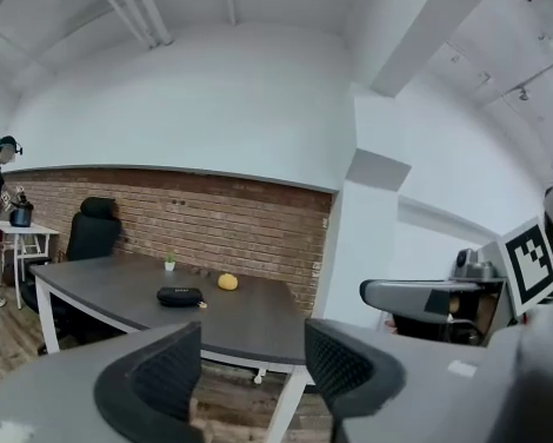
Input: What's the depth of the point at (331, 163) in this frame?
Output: About 45.9 in
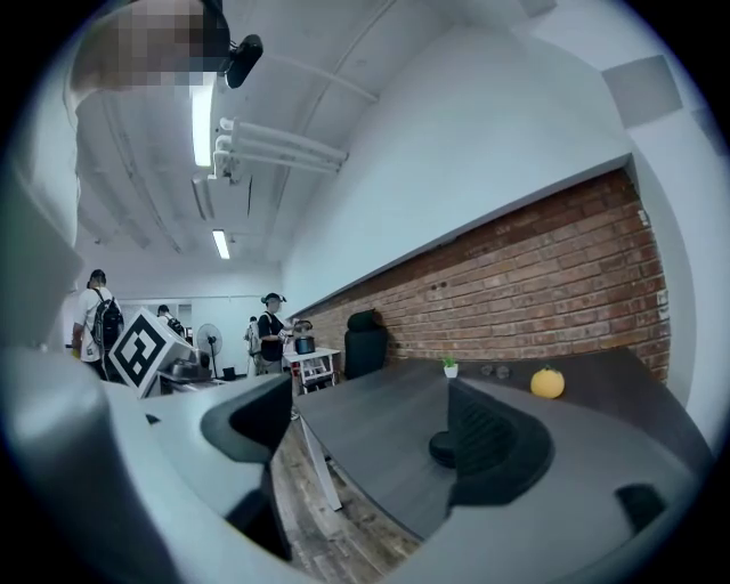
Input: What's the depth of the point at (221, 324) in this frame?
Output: About 135.5 in
